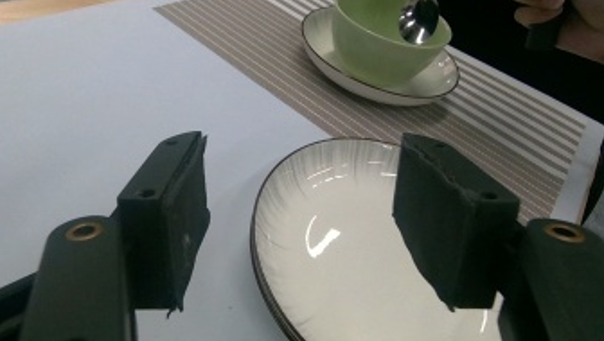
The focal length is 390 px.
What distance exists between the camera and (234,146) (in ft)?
1.039

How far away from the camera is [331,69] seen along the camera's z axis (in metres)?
0.379

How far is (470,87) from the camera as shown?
48.4 centimetres

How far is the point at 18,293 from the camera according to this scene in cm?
6.6

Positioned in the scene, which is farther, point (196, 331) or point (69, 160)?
point (69, 160)

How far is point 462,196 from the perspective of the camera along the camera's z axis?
8.0 centimetres

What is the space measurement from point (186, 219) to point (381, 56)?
0.320m

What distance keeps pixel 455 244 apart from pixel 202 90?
312mm

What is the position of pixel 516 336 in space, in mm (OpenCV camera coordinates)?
(38, 29, 71)

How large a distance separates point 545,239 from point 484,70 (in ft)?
1.690

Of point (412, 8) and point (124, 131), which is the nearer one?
point (124, 131)

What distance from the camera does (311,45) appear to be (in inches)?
16.62

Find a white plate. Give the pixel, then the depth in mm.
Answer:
[364,284], 247 mm

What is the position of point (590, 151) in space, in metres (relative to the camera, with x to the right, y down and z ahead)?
(0.320, -0.021, 0.453)

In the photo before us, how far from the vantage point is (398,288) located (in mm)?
252

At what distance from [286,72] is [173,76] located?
0.117 m

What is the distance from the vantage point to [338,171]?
0.294 meters

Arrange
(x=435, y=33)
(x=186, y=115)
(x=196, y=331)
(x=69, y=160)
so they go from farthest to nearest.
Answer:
(x=435, y=33)
(x=186, y=115)
(x=69, y=160)
(x=196, y=331)
